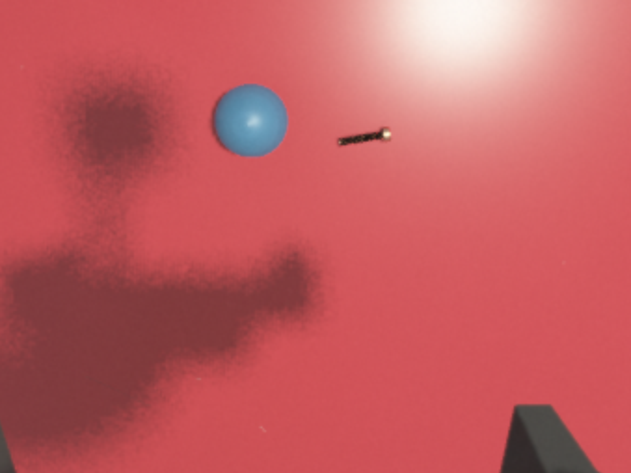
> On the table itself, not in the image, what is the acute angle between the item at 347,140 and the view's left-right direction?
10°
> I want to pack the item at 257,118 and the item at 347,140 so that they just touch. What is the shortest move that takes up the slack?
0.034 m
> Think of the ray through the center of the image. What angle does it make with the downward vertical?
18°
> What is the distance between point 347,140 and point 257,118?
0.063 m
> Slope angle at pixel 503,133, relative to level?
0°
